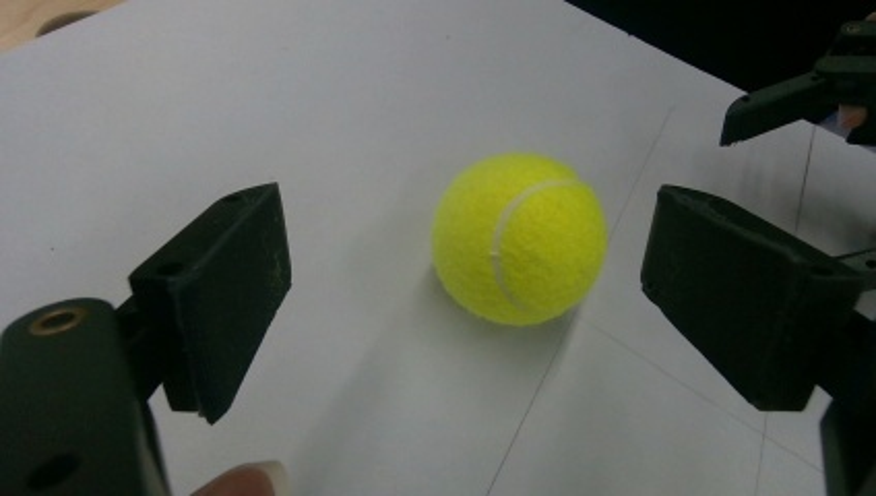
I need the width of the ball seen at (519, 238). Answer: 6.2 centimetres
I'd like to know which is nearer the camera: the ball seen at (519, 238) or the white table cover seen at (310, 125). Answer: the ball
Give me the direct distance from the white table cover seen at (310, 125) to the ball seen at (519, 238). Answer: 14.0 centimetres
